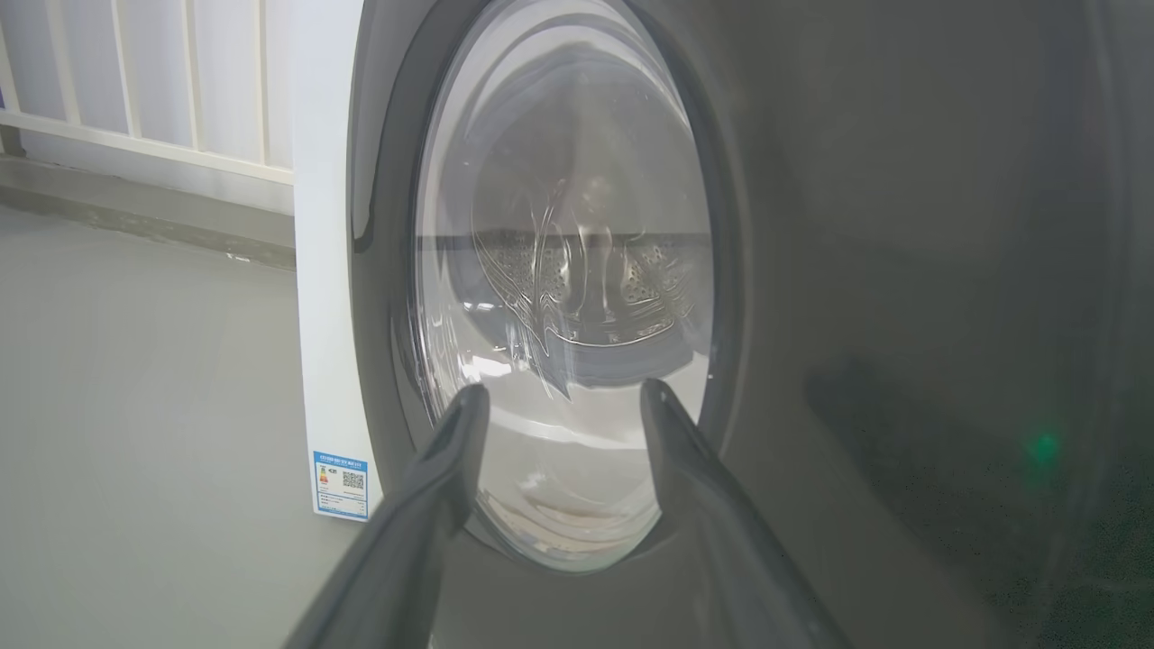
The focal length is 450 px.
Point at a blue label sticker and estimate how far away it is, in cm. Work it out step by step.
Location: (342, 484)
Opposite edges: (312, 487), (367, 485)
Apparent size = sqrt((367 - 312)^2 + (487 - 485)^2) = 55 px
Physical size: about 7.1 cm
Depth = focal length * physical size / apparent size = 450 * 7.1 / 55 = 58.1 cm
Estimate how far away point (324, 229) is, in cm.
40.4
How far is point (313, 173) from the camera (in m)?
0.384
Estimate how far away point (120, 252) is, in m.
1.042
